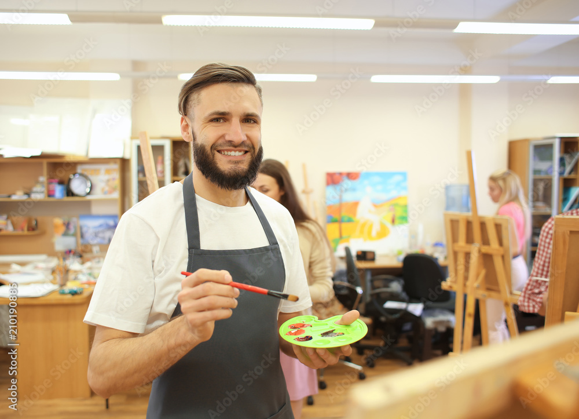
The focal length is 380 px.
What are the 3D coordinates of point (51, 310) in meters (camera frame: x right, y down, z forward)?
(-2.12, 0.90, 3.34)

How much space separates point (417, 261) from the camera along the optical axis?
13.1 ft

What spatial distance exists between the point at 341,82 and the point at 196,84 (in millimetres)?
5151

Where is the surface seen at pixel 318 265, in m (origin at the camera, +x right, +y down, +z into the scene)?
(0.19, 0.38, 2.51)

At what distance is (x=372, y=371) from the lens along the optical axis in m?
3.90

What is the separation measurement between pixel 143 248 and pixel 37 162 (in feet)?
18.1

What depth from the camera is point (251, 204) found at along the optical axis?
4.60ft

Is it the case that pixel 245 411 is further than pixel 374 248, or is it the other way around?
pixel 374 248

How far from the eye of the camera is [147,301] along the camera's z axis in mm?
1099

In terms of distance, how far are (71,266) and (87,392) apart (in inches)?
59.6

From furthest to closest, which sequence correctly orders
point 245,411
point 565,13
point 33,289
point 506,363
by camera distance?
1. point 565,13
2. point 33,289
3. point 245,411
4. point 506,363

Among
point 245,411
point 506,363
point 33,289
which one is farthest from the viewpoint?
point 33,289

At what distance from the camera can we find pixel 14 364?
3.43m

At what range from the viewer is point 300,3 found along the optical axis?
16.3 feet

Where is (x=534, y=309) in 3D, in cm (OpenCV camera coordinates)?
(151, 62, 231)

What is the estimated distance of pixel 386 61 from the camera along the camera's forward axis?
240 inches

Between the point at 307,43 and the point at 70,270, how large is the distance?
183 inches

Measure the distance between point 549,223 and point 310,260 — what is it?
1456 mm

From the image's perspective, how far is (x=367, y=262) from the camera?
5109 millimetres

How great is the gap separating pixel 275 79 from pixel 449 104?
3.17 m

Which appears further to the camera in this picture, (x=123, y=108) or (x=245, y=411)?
(x=123, y=108)

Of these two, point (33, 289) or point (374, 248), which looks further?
point (374, 248)

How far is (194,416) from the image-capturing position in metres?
1.11
